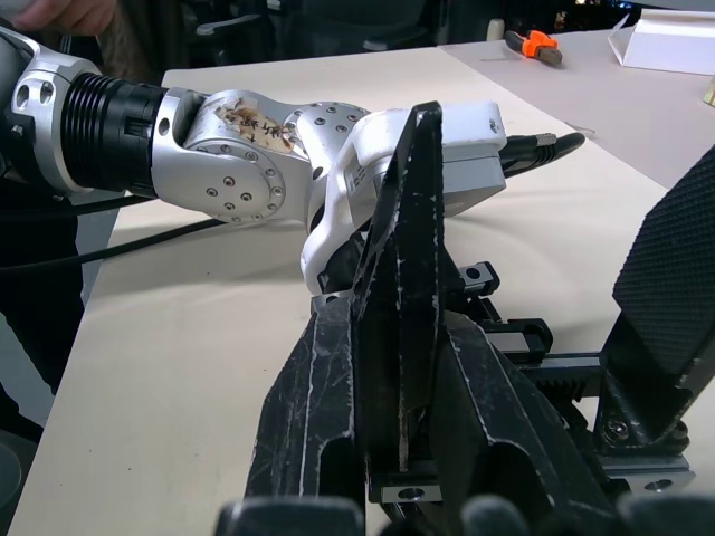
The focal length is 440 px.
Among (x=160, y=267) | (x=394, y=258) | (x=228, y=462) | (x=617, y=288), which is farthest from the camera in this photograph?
(x=160, y=267)

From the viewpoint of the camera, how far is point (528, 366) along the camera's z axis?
11.6 centimetres

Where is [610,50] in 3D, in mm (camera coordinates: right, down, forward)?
(340, -303, 601)

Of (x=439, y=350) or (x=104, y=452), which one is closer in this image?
(x=439, y=350)

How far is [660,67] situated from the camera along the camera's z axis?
526mm

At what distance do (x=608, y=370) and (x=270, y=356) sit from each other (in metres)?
0.139

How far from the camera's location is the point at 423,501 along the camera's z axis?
0.333ft

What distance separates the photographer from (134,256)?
0.865ft

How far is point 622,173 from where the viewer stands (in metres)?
0.326

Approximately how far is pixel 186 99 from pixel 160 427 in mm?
148

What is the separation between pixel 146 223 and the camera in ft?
0.938

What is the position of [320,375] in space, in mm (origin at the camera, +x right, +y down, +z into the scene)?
(-6, 16, 66)

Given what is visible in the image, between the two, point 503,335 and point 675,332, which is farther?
point 503,335

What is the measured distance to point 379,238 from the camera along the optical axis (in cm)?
7.9

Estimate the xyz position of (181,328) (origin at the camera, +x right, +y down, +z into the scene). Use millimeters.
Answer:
(-90, 29, 218)

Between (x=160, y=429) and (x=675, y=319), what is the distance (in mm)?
177

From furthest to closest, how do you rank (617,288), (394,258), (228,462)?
(228,462), (617,288), (394,258)

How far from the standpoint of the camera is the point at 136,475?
0.162 meters

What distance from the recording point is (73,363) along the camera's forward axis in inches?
8.05

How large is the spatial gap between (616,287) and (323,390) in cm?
7.5

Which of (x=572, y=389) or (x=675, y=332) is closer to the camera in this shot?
(x=675, y=332)

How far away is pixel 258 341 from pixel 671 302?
0.169 metres
